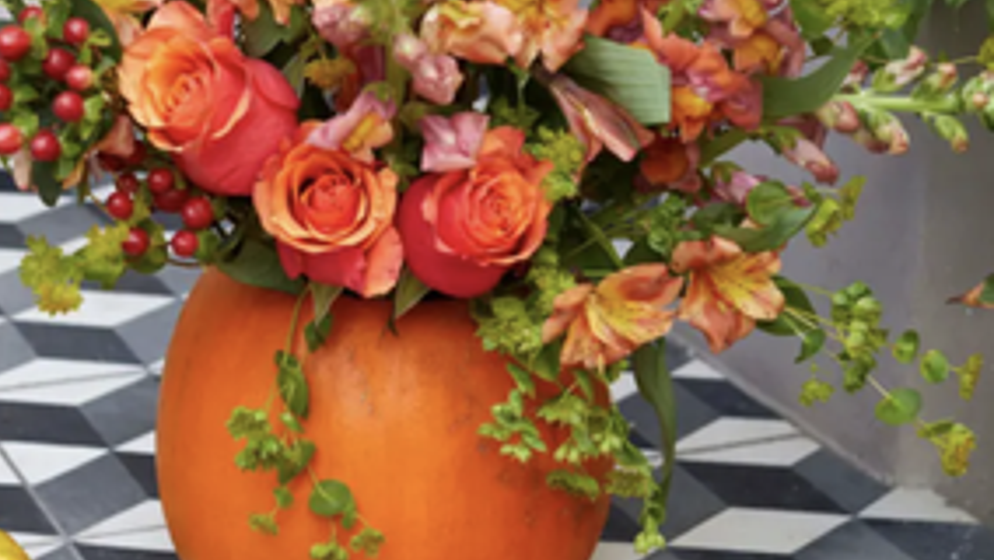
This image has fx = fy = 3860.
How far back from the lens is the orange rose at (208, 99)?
Roughly 5.1 ft
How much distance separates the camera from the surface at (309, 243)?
Roughly 5.1 ft
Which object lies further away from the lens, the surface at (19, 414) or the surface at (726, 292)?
The surface at (19, 414)
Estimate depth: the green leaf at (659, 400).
Roughly 5.5 ft
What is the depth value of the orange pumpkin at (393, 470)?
Roughly 5.4 ft
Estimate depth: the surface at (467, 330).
Roughly 5.4 ft
